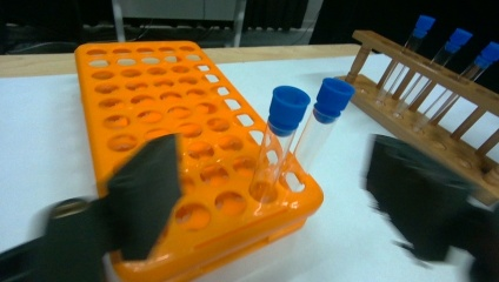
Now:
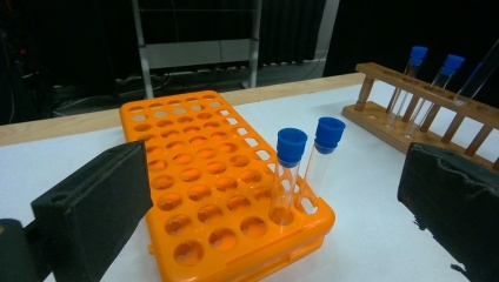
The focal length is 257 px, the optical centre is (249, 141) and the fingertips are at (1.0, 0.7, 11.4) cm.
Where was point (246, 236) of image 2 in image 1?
[221, 213]
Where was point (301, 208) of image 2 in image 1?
[286, 185]
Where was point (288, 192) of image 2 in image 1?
[274, 165]
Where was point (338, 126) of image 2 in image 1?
[345, 90]
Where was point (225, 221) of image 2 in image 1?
[197, 193]
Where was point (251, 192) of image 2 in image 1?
[229, 161]
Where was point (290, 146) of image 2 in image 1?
[287, 108]
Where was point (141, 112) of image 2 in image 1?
[103, 57]
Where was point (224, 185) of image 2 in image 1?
[198, 151]
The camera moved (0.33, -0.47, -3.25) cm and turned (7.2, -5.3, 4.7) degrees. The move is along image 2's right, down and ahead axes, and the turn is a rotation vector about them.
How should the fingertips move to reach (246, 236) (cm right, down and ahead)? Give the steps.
In image 1: (221, 213)
Lens distortion: small
Without the rotation = (221, 213) rotated by (-7.2, 5.3, -4.7) degrees = (252, 250)
Parallax in y = 250 - 236 = 14 px
Pixels from centre = 250 - 141 = 109 px
Depth = (focal length * move down - pixels from centre * move ahead) / parallax = (257 * (-0.47) - 109 * (-3.25)) / 14 = (-120.79 - (-354.25)) / 14 = 233.46 / 14 = 16.7 cm
Right of the camera = (x - centre x) * depth / focal length = (246 - 249) * 16.7 / 257 = -0.2 cm
Down from the camera = (y - centre y) * depth / focal length = (236 - 141) * 16.7 / 257 = 6.2 cm
From the fingertips = (right, down, depth) - fingertips = (-0.2, 6.2, 16.7) - (1.0, 0.7, 11.4) = (-1.2, 5.5, 5.3) cm
Between the fingers? no
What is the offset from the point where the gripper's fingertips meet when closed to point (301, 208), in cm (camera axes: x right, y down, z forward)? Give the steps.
In image 1: (286, 185)
Lens distortion: small
Without the rotation = (286, 185) rotated by (-7.2, 5.3, -4.7) degrees = (317, 216)
Parallax in x = 317 - 301 = 16 px
Pixels from centre = 317 - 249 = 68 px
Depth = (focal length * move right - pixels from centre * move ahead) / parallax = (257 * 0.33 - 68 * (-3.25)) / 16 = (84.81 - (-221)) / 16 = 305.81 / 16 = 19.1 cm
Right of the camera = (x - centre x) * depth / focal length = (301 - 249) * 19.1 / 257 = 3.9 cm
Down from the camera = (y - centre y) * depth / focal length = (208 - 141) * 19.1 / 257 = 5.0 cm
From the fingertips = (right, down, depth) - fingertips = (3.9, 5.0, 19.1) - (1.0, 0.7, 11.4) = (2.9, 4.3, 7.7) cm
Between the fingers? no
